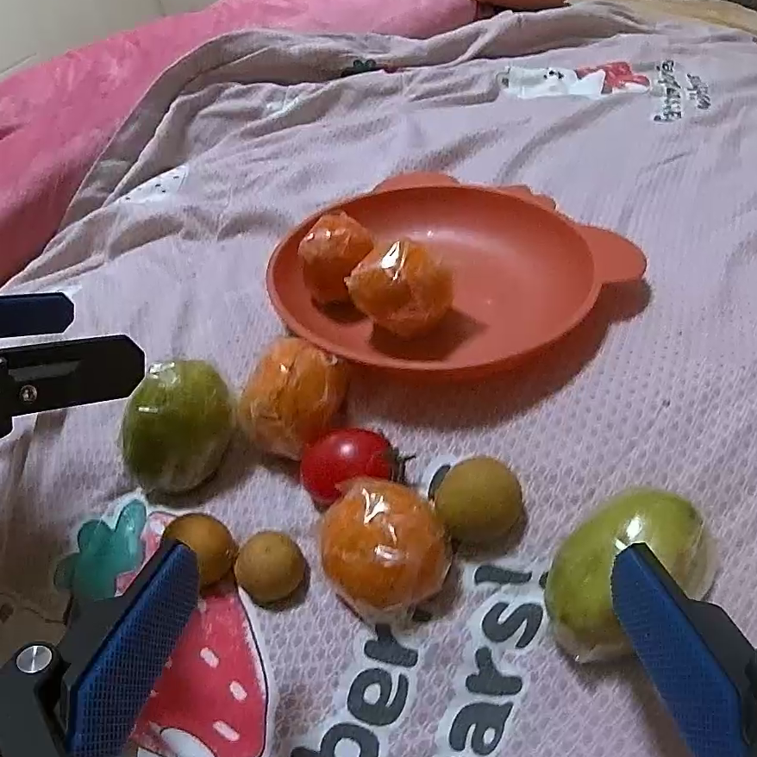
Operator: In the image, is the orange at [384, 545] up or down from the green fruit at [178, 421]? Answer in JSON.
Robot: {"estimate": "down"}
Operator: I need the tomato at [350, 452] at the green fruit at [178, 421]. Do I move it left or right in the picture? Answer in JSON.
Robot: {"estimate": "left"}
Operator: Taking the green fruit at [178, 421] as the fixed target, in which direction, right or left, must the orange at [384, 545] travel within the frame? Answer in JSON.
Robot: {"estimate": "left"}
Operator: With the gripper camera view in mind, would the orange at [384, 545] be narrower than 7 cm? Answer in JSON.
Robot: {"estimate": true}
